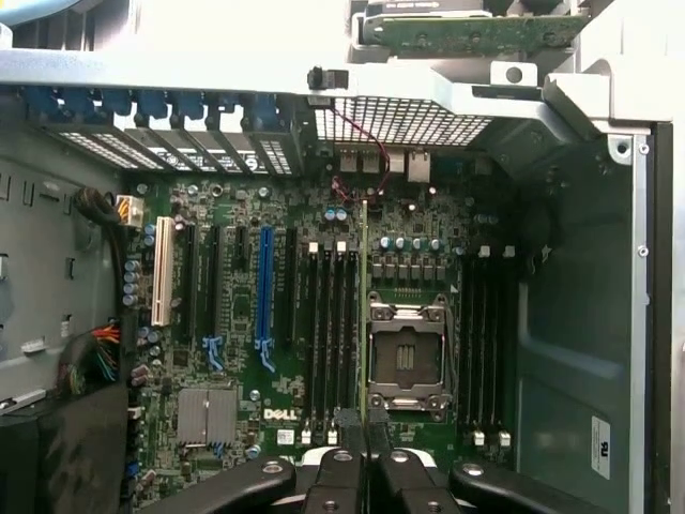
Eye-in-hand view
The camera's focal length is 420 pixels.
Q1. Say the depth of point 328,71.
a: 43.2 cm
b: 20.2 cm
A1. b: 20.2 cm

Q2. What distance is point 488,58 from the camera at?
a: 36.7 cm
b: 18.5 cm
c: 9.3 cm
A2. a: 36.7 cm

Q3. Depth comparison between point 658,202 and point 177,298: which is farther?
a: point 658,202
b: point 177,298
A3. b: point 177,298

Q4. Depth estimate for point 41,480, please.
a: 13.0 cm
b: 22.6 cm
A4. b: 22.6 cm

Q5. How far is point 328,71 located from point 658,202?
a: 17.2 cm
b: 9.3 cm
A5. a: 17.2 cm

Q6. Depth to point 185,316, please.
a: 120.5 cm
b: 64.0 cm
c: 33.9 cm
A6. c: 33.9 cm

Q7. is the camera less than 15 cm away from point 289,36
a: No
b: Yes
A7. a: No

